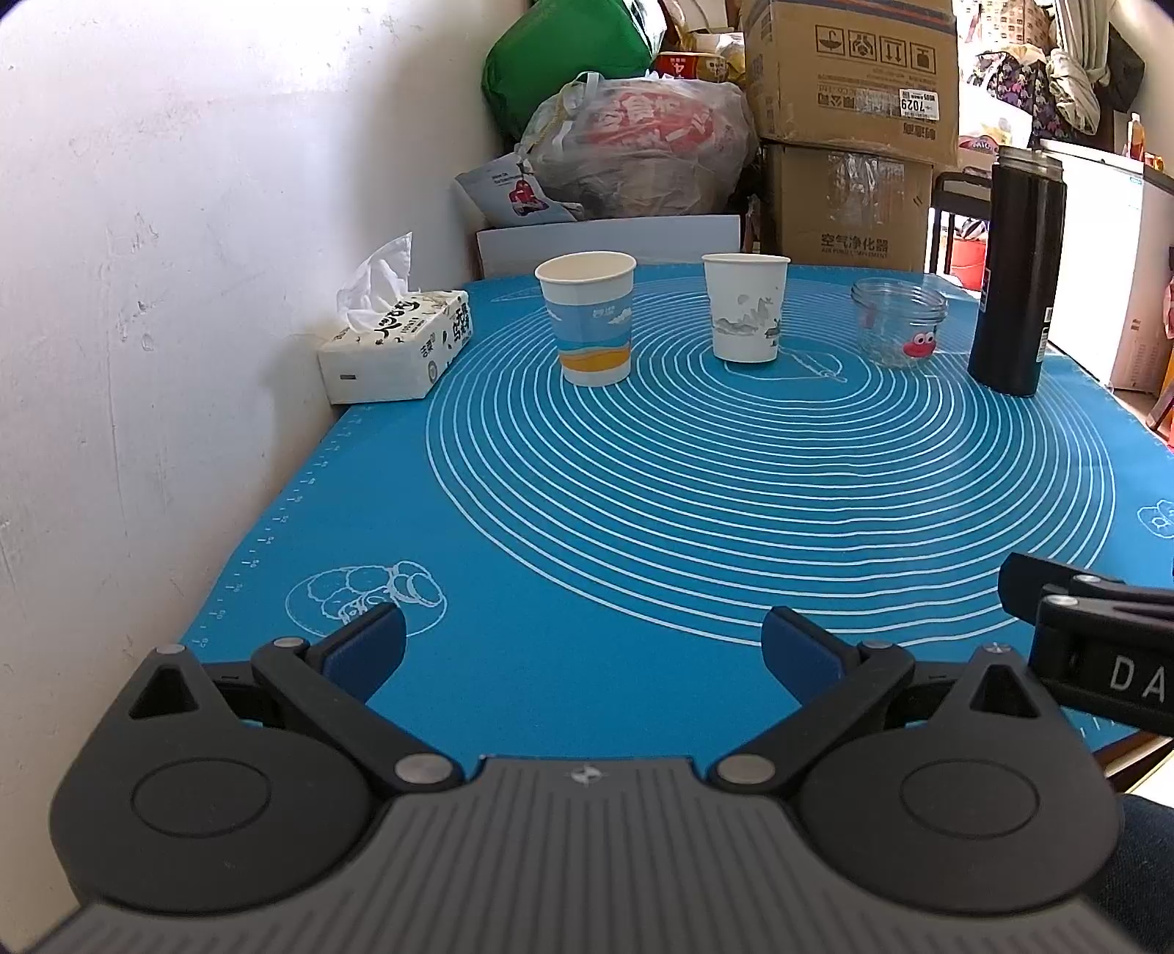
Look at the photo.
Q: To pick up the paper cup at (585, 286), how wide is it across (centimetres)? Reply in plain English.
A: About 5.5 cm, judging by the image.
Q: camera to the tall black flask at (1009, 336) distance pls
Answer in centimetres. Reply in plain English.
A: It's 31.9 cm away.
